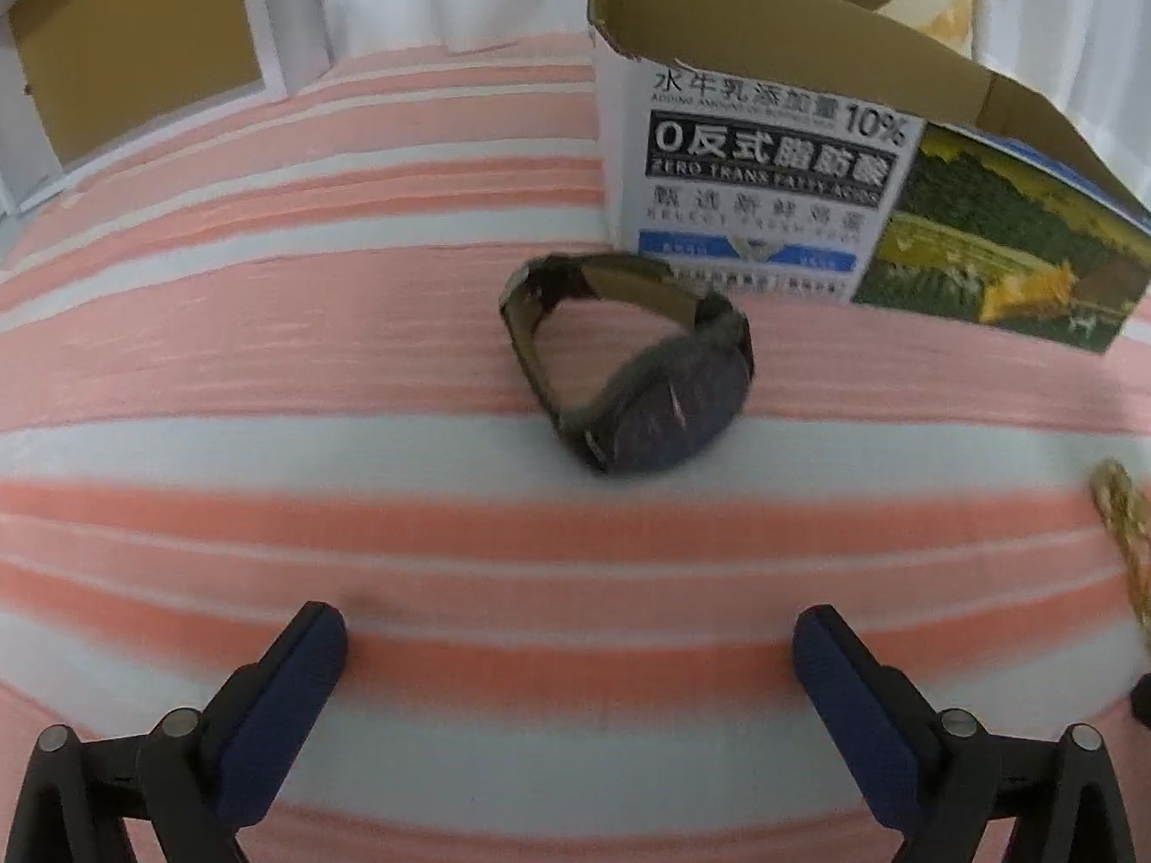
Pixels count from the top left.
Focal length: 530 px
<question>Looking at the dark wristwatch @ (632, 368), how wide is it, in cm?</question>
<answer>5.2 cm</answer>
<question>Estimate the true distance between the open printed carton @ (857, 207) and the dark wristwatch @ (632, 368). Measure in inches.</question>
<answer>4.0 in</answer>
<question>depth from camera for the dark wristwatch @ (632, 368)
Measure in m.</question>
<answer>About 0.106 m from the camera.</answer>
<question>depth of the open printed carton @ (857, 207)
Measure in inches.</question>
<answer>Somewhere near 5.3 in.</answer>
